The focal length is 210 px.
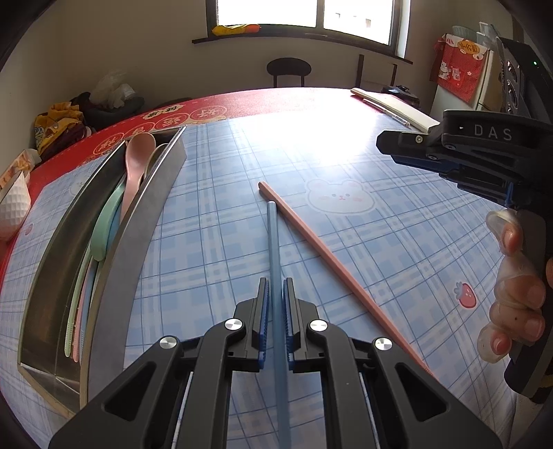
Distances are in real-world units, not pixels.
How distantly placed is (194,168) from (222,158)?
0.113ft

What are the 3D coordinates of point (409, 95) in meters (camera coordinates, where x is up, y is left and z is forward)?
(0.789, -0.793, 0.879)

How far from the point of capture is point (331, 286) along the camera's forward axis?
0.433 feet

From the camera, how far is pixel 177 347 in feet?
0.20

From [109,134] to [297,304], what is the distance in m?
0.52

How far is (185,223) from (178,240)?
0.059 feet

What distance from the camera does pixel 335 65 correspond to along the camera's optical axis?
39.84 inches

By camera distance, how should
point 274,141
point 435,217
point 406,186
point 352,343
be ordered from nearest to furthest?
point 352,343 → point 435,217 → point 406,186 → point 274,141

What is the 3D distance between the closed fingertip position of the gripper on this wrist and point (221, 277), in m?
0.04

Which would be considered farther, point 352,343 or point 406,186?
point 406,186

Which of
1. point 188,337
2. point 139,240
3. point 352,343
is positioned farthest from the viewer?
point 139,240

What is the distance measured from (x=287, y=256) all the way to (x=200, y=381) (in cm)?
10.7

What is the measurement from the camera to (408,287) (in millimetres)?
128

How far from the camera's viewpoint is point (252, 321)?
0.277ft

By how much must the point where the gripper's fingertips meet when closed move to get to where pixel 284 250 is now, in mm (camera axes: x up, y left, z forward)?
(20, -7, 20)

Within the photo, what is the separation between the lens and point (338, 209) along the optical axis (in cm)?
17.7

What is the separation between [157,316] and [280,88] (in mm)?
547

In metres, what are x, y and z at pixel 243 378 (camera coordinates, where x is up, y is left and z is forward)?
(-0.081, 0.017, 0.095)

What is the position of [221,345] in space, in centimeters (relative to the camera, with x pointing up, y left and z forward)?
(-4.1, 1.9, 6.5)

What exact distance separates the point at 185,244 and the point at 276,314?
87 mm

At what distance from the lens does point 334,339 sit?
0.226ft

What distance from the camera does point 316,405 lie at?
84 mm

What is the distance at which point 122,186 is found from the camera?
0.16m

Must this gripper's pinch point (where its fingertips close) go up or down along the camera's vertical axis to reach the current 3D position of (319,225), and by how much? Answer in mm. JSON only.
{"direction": "up", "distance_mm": 38}

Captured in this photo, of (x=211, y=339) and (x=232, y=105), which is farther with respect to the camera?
(x=232, y=105)

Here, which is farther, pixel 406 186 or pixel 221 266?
pixel 406 186

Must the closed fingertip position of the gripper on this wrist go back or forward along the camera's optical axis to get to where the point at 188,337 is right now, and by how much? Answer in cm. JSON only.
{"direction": "back", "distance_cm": 2.2}
